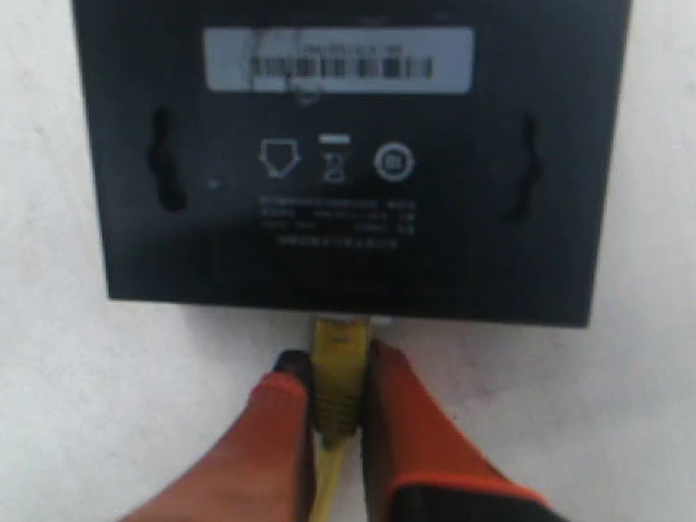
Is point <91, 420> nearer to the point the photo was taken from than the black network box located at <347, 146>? no
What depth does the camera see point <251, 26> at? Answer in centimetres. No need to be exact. Somewhere near 9 cm.
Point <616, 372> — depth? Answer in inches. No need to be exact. I'd say 5 in.
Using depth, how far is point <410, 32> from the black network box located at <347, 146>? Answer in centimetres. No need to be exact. It's about 2 cm.
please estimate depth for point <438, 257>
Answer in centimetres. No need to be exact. Roughly 9 cm from the viewpoint.
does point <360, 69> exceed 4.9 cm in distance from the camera yes
